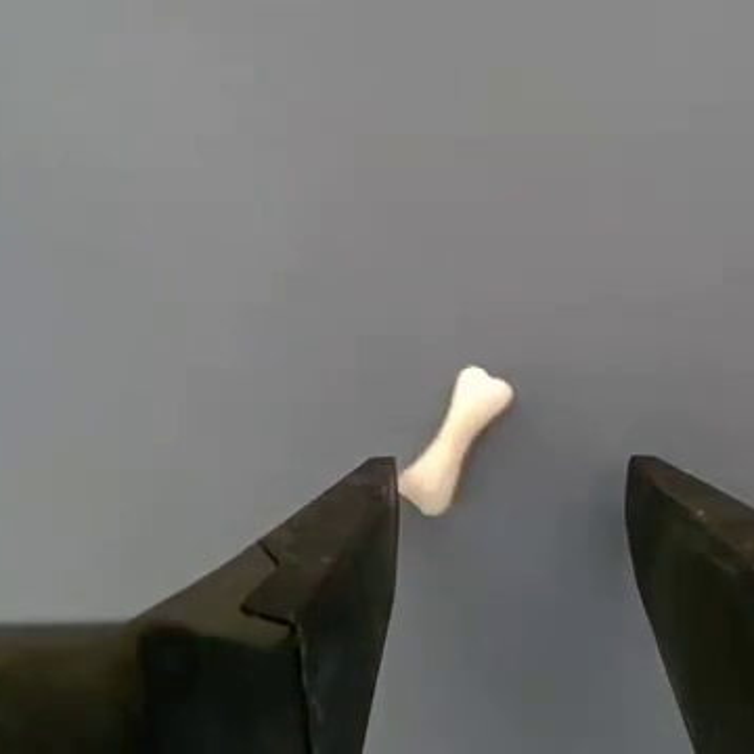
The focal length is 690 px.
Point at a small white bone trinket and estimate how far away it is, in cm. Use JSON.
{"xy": [455, 442], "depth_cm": 11.7}
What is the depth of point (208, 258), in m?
0.129
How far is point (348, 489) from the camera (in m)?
0.090
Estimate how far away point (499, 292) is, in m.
0.121
